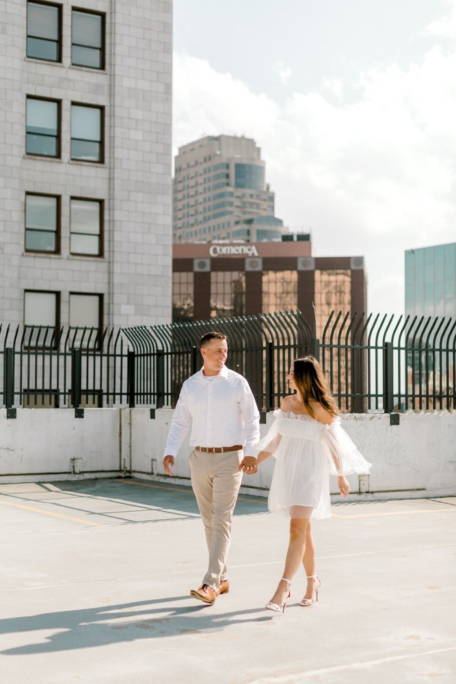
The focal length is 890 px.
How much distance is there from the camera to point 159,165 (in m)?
31.8

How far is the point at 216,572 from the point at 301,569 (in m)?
1.63

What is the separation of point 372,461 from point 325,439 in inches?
283

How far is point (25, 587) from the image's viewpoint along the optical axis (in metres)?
7.25

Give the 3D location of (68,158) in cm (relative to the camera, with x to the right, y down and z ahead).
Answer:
(-549, -630, 3055)

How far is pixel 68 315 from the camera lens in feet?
101

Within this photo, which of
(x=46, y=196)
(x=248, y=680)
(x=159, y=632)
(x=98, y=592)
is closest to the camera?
(x=248, y=680)

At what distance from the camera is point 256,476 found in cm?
1405

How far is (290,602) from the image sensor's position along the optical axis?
6.68 metres

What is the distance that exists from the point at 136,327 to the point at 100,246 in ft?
43.8

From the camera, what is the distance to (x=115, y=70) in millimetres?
30750

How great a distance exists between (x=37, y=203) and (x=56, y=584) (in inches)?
963

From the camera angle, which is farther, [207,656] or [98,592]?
[98,592]

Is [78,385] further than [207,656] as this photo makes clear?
Yes

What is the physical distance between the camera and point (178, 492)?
14.9m

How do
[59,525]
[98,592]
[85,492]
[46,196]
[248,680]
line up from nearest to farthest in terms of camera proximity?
1. [248,680]
2. [98,592]
3. [59,525]
4. [85,492]
5. [46,196]

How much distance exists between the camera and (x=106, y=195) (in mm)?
31016

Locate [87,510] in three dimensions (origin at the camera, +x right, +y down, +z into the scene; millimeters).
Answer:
(-2004, 2409, 12727)

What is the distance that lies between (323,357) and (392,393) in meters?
1.52

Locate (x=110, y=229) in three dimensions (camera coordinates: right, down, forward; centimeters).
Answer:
(-409, -392, 3100)

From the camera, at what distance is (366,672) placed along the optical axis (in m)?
4.91

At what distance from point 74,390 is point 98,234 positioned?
1399 centimetres

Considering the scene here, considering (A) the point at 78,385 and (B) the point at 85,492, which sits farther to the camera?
(A) the point at 78,385
